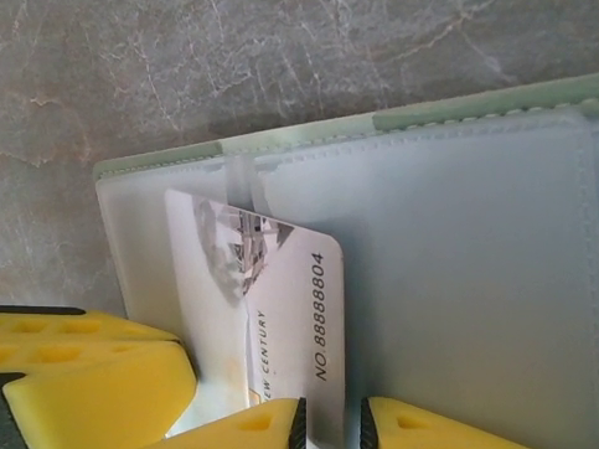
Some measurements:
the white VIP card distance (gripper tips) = 3.1 cm
